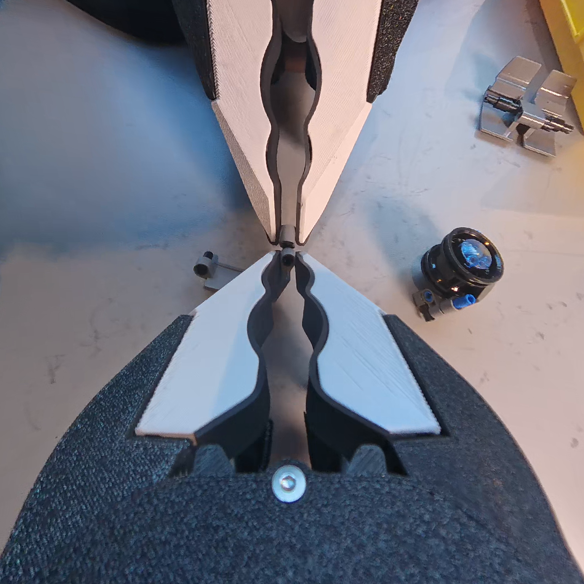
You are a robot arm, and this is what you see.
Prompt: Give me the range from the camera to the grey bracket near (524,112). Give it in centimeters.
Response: 20.0 cm from the camera.

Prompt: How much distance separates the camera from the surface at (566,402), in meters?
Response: The surface at (566,402) sits about 0.164 m away.

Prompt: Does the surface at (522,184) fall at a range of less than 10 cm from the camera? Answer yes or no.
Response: no

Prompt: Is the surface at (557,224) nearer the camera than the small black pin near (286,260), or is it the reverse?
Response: Should be the small black pin near (286,260).

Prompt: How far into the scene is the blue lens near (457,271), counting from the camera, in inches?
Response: It's about 5.4 in away.

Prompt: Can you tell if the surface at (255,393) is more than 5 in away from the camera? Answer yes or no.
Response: no

